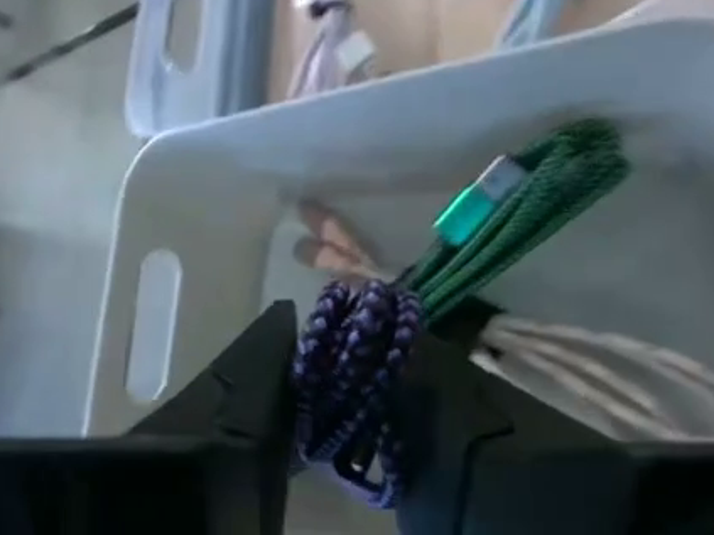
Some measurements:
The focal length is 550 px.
[INFO] the white bin @ x=682, y=267 forward offset from fingertips along the gripper's axis (centimetres): 5.2
[INFO] the white bin @ x=682, y=267 lateral offset relative to the gripper (centimetres): right by 10.6
